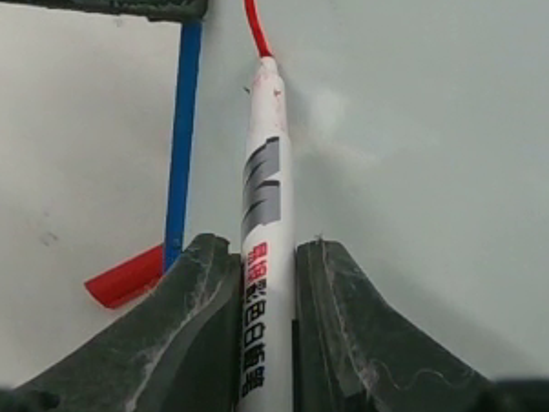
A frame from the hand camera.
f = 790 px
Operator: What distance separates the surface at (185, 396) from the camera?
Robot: Maybe 7.8 cm.
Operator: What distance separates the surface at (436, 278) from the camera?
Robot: Maybe 19.4 cm.
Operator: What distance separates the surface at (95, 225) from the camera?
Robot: Maybe 35.5 cm.
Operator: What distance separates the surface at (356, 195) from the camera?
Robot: Maybe 19.7 cm.
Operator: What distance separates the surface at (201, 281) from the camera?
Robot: Maybe 11.5 cm.
